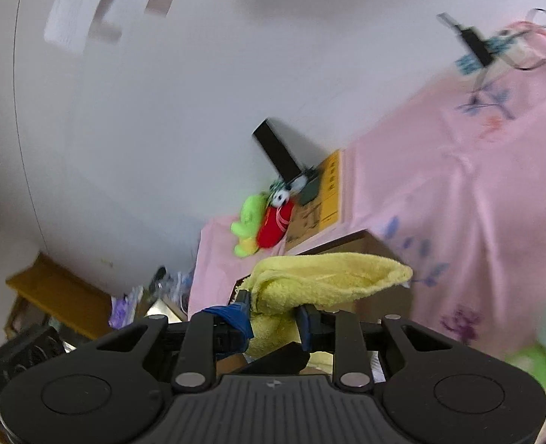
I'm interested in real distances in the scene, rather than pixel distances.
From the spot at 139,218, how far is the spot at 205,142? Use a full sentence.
The vector from the spot at 139,218 to the spot at 205,142 has a length of 577 mm.
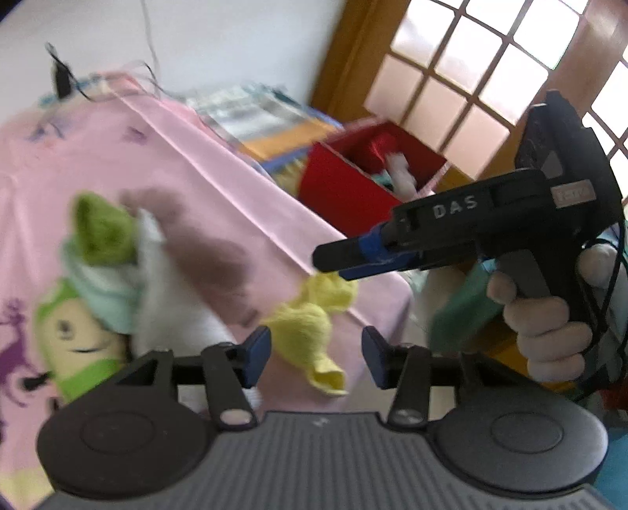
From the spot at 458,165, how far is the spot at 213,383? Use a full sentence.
The vector from the spot at 458,165 to the spot at 213,383 has a length of 1408 mm.
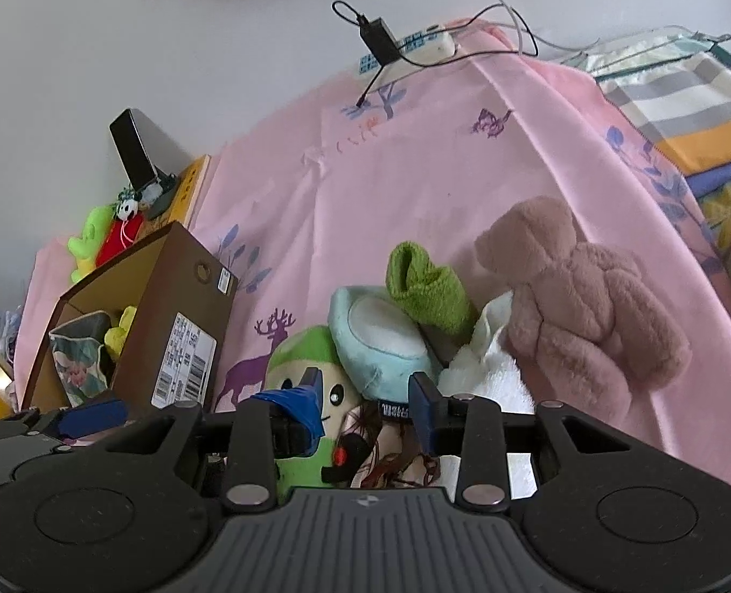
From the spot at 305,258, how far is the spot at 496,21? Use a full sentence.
The vector from the spot at 305,258 to the spot at 496,21 has a length of 522 mm.
